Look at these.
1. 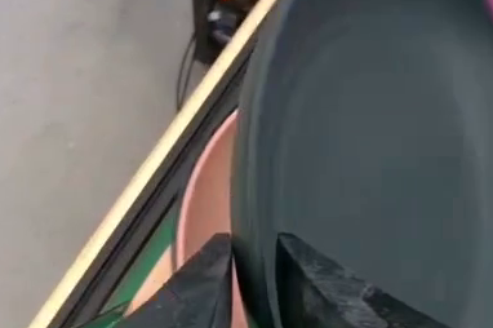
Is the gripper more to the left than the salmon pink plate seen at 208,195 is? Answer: no
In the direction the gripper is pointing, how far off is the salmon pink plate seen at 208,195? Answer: 125 millimeters
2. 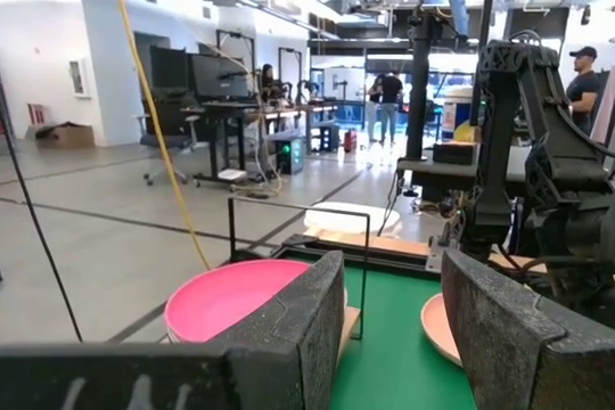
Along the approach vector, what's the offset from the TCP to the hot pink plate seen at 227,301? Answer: 288 millimeters
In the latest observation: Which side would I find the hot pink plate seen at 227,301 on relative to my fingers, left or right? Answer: left
